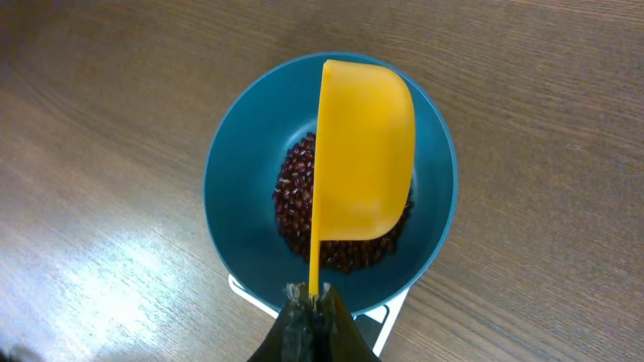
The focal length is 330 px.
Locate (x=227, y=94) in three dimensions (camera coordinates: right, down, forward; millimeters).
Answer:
(-103, -97, 367)

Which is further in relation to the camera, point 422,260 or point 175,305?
point 175,305

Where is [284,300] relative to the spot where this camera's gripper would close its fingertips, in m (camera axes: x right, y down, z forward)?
(-0.022, 0.042, 0.115)

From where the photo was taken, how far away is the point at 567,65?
0.850ft

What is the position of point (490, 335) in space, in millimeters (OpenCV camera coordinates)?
(132, 119, 249)

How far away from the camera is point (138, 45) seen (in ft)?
1.41

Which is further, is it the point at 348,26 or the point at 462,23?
the point at 348,26

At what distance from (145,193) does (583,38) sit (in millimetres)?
455

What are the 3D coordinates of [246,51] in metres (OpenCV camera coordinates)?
(-0.082, -0.145, 0.367)

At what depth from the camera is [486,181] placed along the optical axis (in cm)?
26.7

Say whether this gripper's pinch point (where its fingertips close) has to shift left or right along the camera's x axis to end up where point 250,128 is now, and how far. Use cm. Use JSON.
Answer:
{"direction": "left", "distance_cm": 5.3}

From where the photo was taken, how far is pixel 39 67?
49.6cm

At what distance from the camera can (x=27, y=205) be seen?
457 mm

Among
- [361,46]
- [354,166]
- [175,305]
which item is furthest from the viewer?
[175,305]

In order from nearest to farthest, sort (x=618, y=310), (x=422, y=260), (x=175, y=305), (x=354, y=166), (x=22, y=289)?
(x=354, y=166) < (x=422, y=260) < (x=618, y=310) < (x=175, y=305) < (x=22, y=289)

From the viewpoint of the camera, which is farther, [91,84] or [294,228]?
[91,84]

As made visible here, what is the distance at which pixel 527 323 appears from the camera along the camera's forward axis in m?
0.24

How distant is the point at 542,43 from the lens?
267mm

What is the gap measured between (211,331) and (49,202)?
12.12 inches

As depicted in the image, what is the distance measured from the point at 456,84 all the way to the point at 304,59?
0.15m

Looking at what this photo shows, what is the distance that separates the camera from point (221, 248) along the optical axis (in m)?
0.23

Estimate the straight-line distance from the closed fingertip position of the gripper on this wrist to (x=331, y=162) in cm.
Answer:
4.1

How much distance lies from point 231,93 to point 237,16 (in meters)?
0.10

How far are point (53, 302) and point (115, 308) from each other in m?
0.11

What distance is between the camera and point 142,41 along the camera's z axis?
0.43 m

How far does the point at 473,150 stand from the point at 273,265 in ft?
0.62

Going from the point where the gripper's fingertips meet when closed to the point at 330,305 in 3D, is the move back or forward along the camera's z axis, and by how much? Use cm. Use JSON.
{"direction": "back", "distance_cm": 1.8}
